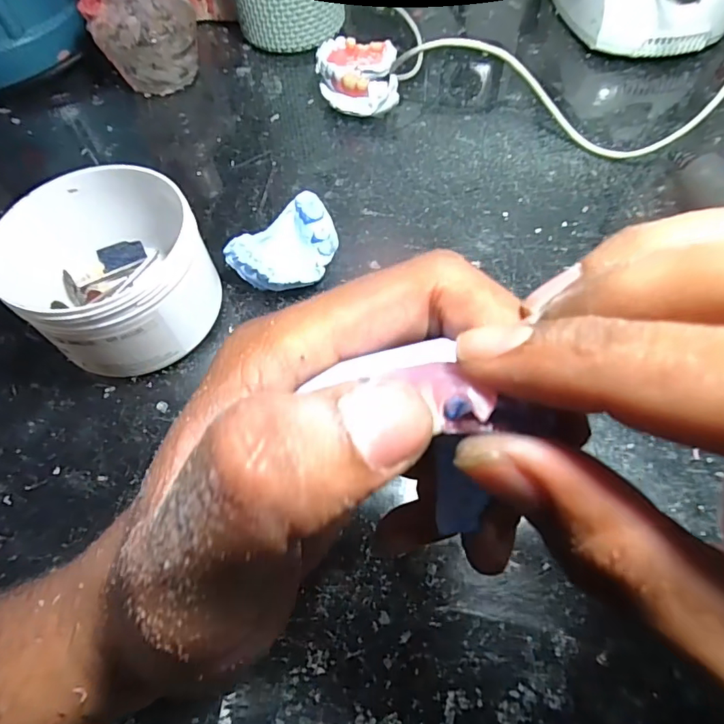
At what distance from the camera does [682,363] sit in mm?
68

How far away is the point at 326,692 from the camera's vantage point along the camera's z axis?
0.18 m

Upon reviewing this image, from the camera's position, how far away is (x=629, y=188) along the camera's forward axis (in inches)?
12.14

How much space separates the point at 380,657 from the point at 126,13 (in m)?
0.42

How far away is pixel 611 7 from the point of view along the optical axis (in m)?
0.35

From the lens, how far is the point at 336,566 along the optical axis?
205 mm

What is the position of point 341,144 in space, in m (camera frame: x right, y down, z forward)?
(-0.015, -0.154, 0.347)

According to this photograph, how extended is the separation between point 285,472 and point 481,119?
35.7 centimetres

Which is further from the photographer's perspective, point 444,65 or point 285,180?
point 444,65

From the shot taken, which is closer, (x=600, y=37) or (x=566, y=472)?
(x=566, y=472)

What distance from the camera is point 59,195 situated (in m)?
0.25

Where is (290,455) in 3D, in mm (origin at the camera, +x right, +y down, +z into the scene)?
(-9, 12, 65)

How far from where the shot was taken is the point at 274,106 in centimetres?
37.4

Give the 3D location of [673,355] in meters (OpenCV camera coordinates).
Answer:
(0.044, -0.001, 0.069)

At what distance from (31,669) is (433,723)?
13.3cm

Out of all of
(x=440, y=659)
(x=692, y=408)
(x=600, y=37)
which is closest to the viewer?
(x=692, y=408)

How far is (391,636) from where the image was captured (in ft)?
0.63

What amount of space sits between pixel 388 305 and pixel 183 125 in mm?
334

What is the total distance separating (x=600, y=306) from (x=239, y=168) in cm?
31.0

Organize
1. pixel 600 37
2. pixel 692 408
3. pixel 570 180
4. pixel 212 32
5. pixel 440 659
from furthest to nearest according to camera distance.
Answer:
pixel 212 32, pixel 600 37, pixel 570 180, pixel 440 659, pixel 692 408

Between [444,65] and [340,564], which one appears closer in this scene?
[340,564]

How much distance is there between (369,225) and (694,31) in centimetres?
28.2

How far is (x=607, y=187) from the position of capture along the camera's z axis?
31.0 centimetres
